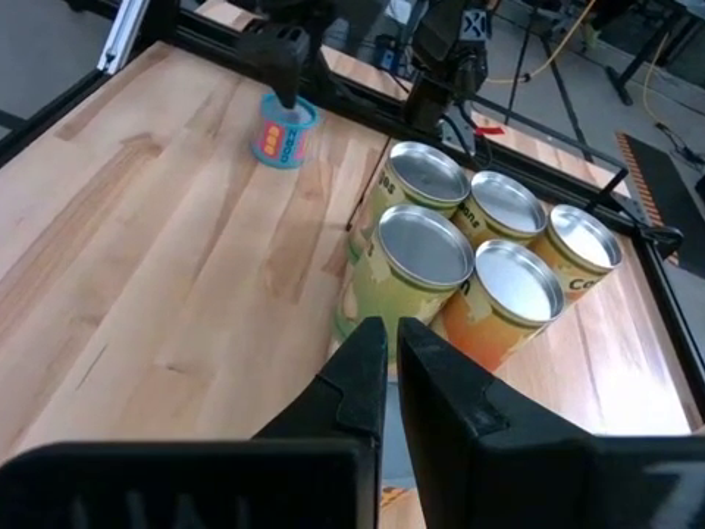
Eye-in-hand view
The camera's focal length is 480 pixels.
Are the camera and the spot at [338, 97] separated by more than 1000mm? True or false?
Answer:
False
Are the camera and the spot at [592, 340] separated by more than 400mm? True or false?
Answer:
True
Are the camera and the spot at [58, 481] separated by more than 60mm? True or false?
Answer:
False
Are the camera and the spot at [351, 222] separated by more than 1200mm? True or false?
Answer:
False
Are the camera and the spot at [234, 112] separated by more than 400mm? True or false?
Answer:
True
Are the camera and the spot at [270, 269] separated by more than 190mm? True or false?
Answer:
True
